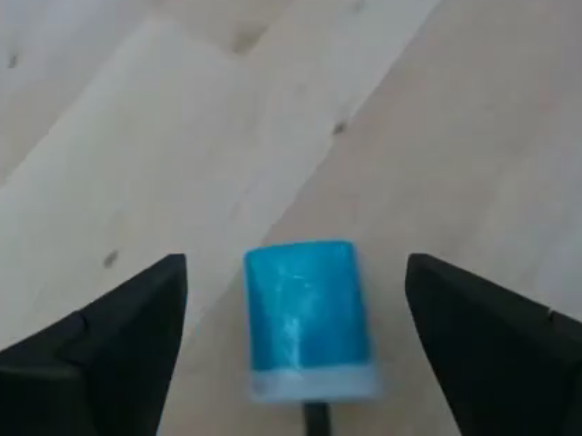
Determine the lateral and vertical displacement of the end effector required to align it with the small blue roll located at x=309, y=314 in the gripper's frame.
right 0.1 inches; down 0.2 inches

